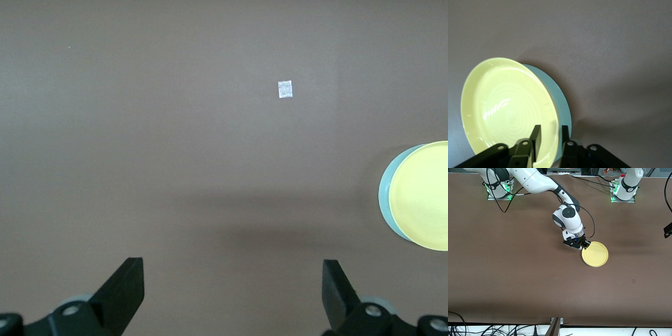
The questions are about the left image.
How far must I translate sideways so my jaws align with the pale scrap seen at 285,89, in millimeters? right 67 mm
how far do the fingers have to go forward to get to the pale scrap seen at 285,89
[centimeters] 39 cm
